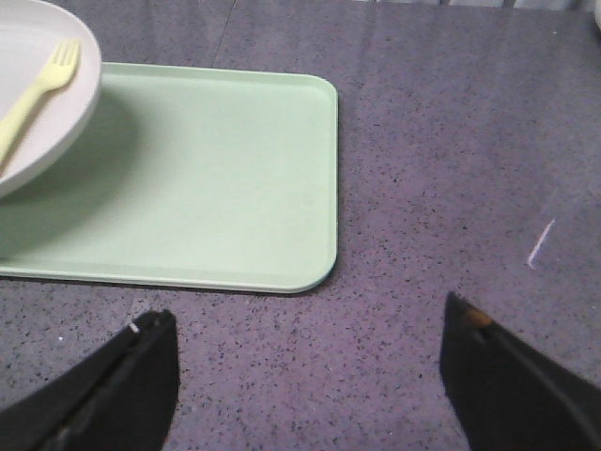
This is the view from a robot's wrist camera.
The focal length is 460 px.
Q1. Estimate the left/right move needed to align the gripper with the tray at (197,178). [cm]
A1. Left 8.7 centimeters

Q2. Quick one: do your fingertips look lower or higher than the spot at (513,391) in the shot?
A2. Higher

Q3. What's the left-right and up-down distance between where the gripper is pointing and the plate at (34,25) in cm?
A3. Left 22.6 centimeters / up 8.2 centimeters

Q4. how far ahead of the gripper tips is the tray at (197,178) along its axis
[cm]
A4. About 26.7 centimeters

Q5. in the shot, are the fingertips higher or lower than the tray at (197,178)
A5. Lower

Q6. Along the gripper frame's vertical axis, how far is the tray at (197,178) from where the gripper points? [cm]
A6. Down 3.5 centimeters

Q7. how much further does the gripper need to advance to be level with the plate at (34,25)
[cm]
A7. About 32.1 centimeters

